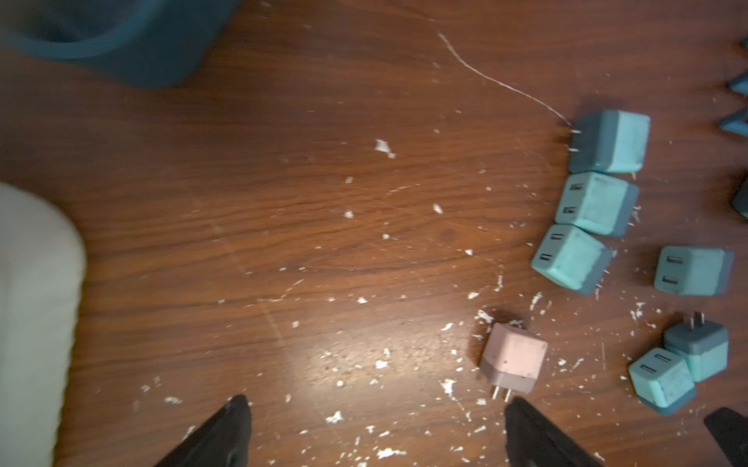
(1) If the end effector should aim straight at the dark teal storage box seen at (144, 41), what in-plane move is needed?
Solution: Left 10.3cm; up 11.1cm
(2) 5cm forward along the gripper axis — would that still leave it short of the dark teal storage box?
Solution: Yes
(3) Fingertips to the plug seen at (515, 349), what's the distance?
Solution: 17.5cm
